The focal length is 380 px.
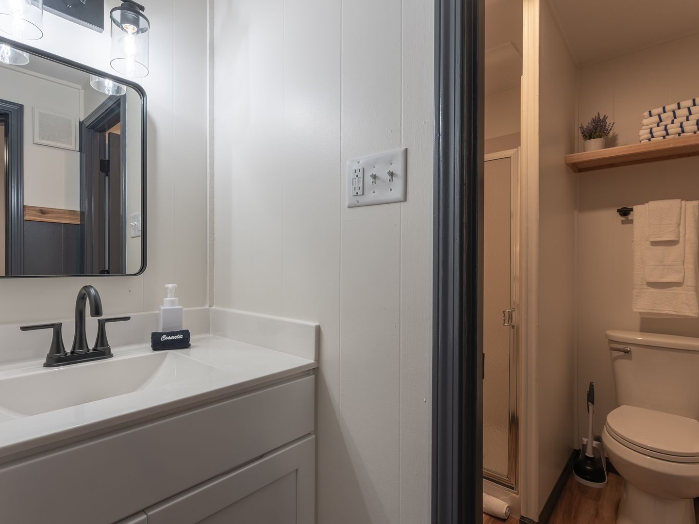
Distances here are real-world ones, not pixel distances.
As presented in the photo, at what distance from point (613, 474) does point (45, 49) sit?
3.06 metres

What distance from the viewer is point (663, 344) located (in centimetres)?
192

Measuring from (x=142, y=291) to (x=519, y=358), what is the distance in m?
1.53

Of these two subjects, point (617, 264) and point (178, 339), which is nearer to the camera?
point (178, 339)

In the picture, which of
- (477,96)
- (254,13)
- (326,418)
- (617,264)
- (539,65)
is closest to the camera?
(477,96)

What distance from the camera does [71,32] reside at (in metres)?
1.03

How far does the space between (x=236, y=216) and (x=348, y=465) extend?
812 millimetres

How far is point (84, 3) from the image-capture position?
3.41 ft

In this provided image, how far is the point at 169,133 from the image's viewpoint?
4.10ft

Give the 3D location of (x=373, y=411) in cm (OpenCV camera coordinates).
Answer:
(5, 35, 90)

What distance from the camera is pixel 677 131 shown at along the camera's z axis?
1888 mm

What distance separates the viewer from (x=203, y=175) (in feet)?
4.41

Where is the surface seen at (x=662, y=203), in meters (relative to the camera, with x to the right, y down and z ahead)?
(1.56, -0.30, 2.01)

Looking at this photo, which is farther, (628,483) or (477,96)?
(628,483)

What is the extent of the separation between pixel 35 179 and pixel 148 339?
1.79 ft

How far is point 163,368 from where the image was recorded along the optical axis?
1030 millimetres

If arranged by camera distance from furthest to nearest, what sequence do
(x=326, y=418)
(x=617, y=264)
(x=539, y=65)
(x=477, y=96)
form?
(x=617, y=264), (x=539, y=65), (x=326, y=418), (x=477, y=96)

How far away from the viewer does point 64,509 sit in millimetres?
564

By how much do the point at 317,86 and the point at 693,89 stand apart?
216 centimetres

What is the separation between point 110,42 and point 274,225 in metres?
0.74

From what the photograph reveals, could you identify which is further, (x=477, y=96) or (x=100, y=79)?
(x=100, y=79)

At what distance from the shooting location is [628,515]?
1.70m

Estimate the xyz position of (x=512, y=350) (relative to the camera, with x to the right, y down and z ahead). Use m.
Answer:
(0.75, 0.41, 1.81)
